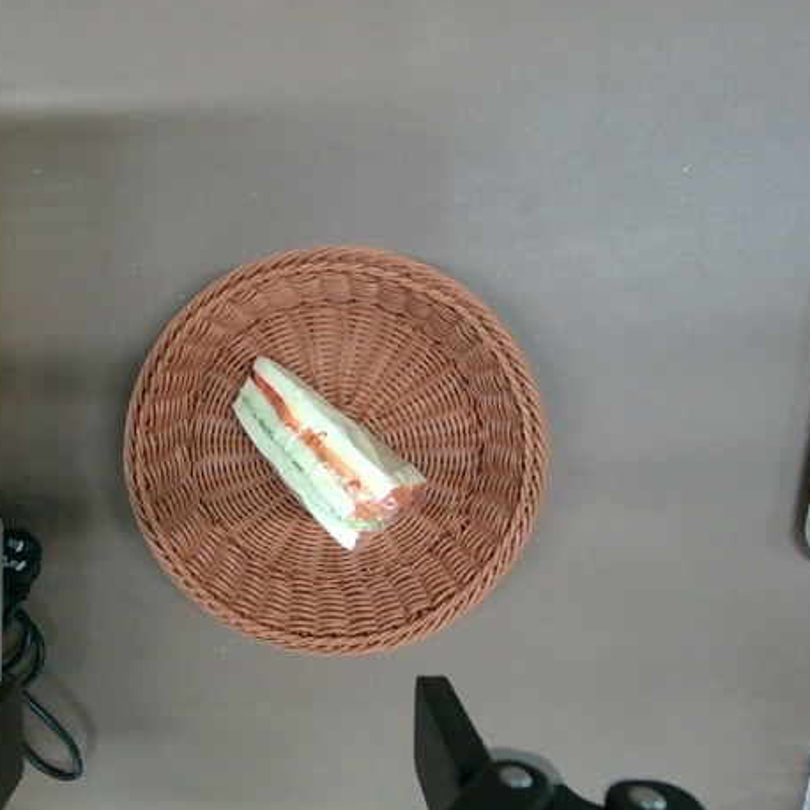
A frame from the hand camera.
sandwich in frame = Yes.
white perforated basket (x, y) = No white perforated basket visible.
can see the round reddish-brown basket = Yes.
